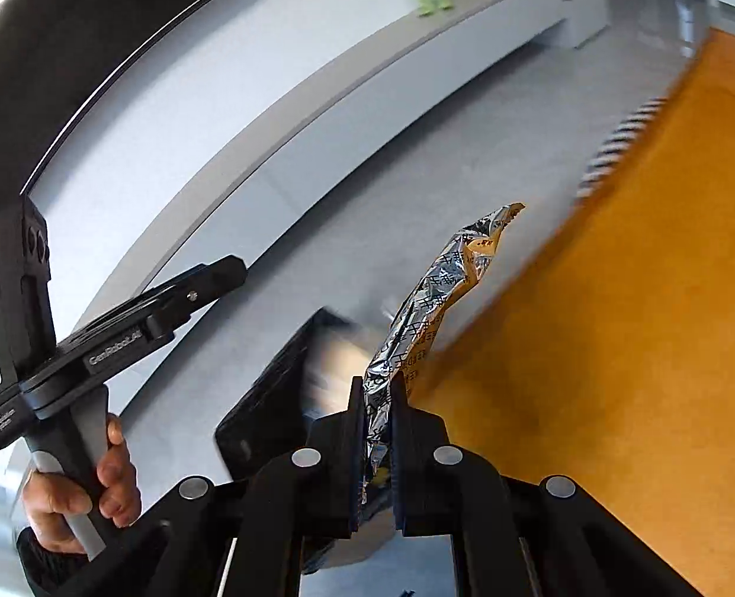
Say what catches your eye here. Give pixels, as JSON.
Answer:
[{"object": "crumpled silver foil wrapper", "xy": [426, 304]}]

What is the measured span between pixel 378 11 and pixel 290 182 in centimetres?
61.0

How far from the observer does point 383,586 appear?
484mm

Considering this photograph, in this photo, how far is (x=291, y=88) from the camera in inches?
34.39

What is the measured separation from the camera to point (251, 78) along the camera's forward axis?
0.801 m

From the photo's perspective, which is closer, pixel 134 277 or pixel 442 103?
pixel 134 277

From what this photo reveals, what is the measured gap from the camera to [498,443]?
0.575ft

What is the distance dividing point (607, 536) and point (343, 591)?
66.7 centimetres

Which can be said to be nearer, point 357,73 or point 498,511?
point 498,511

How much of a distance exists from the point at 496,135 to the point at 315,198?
514 millimetres

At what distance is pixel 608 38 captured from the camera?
916mm

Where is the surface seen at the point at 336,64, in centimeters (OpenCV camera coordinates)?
(-8.8, -63.5, 84.2)

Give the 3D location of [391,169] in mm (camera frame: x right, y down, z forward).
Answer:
(68, -369, 995)

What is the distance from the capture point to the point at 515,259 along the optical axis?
663 millimetres

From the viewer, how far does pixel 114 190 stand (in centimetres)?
77.9

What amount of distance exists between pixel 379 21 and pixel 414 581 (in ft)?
4.395

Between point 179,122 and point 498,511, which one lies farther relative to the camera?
point 179,122

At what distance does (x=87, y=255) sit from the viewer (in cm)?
82.3
